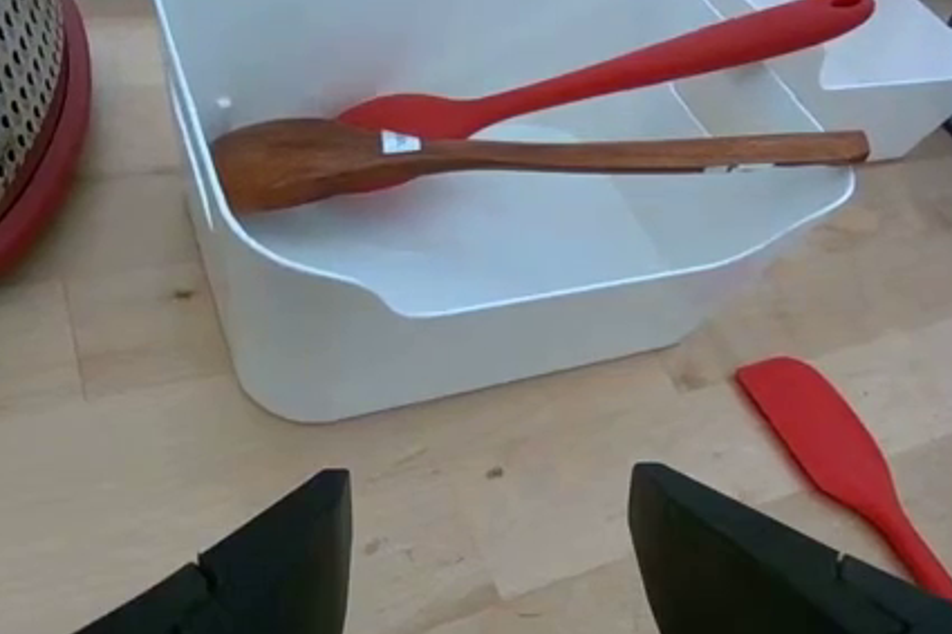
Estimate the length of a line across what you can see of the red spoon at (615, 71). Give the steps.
True size ≈ 17.3 cm
Endpoints: (371, 129), (873, 11)
Size in pixels = √((873 − 371)² + (129 − 11)²) = 516 px
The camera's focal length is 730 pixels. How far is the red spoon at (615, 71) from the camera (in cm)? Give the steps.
Distance = focal length × true size ÷ size in pixels = 730 × 17.3 ÷ 516 = 24.5 cm
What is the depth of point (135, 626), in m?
0.062
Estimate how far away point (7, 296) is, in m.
0.226
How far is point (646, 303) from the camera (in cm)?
23.2
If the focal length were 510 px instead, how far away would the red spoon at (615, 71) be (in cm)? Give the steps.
Distance = focal length × true size ÷ size in pixels = 510 × 17.3 ÷ 516 = 17.1 cm
